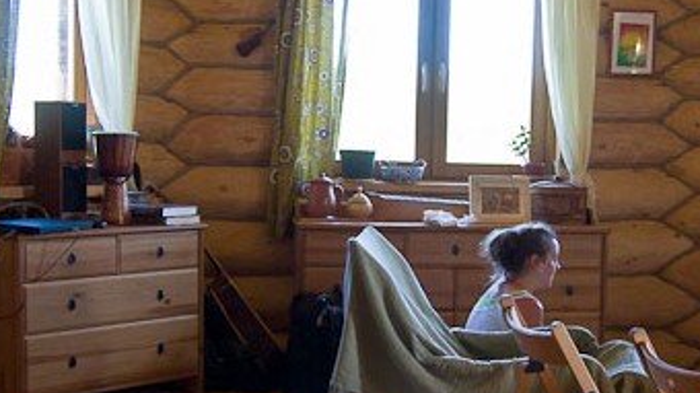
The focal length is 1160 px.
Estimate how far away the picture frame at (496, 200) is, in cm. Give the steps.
Edges: (468, 200), (531, 200)
Real span ≈ 32.0 cm
Span in pixels = 531 − 468 = 63 px
Depth = focal length × real span ÷ span in pixels = 1160 × 32.0 ÷ 63 = 589.2 cm
